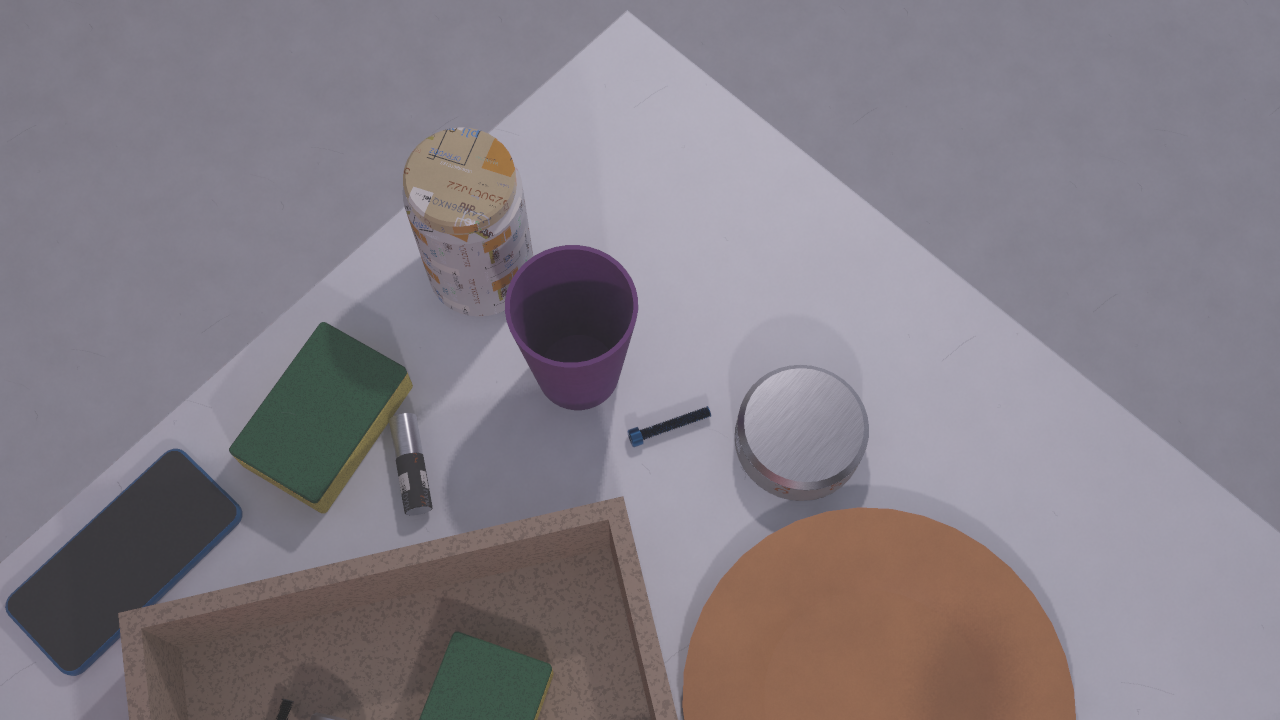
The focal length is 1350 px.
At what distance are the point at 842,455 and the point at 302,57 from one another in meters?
1.132

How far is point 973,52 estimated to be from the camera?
1741 millimetres

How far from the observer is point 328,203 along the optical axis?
65.19 inches

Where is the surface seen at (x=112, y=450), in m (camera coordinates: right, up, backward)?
(-0.603, -0.103, -1.540)

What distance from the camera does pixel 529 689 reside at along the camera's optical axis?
81.1 cm

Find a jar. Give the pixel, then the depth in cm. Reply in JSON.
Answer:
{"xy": [467, 218], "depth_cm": 80.2}

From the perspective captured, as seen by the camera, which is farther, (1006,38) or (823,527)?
(1006,38)

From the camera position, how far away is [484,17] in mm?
1755

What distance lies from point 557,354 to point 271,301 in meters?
0.795

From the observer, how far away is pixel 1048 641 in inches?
32.91

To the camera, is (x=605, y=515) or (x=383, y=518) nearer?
(x=605, y=515)

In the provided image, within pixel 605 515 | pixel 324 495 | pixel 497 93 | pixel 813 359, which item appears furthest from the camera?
pixel 497 93

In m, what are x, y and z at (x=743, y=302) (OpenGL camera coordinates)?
(0.072, 0.040, -0.934)

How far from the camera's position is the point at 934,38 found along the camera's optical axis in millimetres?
1748

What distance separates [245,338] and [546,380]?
2.792 ft

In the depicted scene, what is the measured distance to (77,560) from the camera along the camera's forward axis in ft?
2.813

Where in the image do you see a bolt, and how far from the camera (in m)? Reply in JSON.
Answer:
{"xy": [666, 426], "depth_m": 0.891}

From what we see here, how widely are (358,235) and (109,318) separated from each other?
0.307 m

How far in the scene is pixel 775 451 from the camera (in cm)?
85.9
